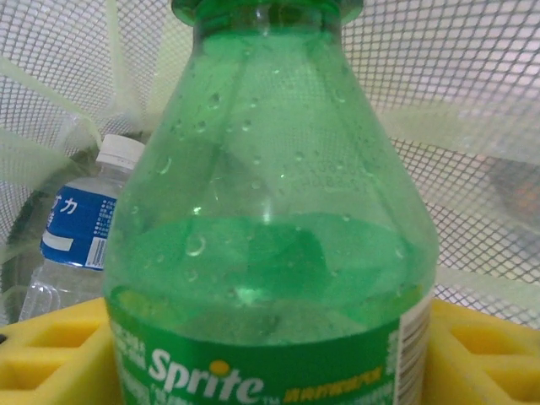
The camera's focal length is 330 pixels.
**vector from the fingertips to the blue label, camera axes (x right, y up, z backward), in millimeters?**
[-119, 6, -104]

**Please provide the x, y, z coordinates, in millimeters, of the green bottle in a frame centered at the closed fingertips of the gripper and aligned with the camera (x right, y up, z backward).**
[-1, 19, 39]

